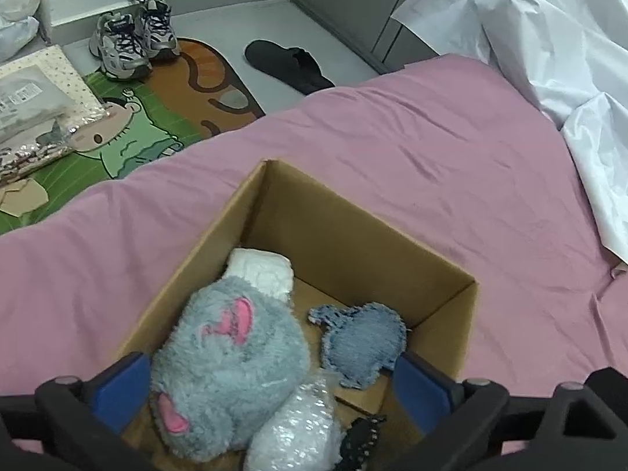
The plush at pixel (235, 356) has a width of 2.5 inches.
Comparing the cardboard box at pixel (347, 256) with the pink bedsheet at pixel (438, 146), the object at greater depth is the pink bedsheet.
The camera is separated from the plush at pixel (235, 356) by 8.3 inches.
